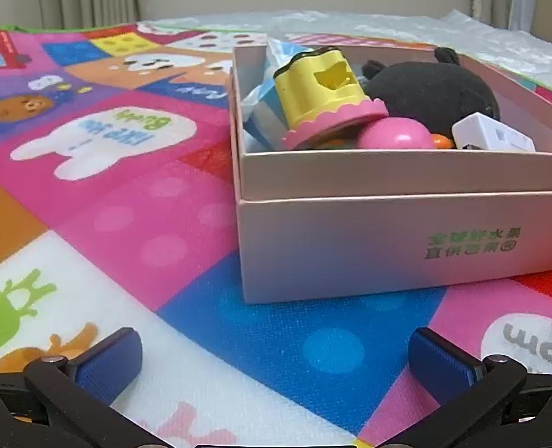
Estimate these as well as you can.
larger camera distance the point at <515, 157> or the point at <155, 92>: The point at <155, 92>
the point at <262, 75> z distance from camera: 28.0 centimetres
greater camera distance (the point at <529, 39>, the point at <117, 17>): The point at <117, 17>
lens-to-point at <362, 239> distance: 15.2 centimetres
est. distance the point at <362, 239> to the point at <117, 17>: 198.0 centimetres
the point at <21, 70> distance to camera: 47.3 centimetres
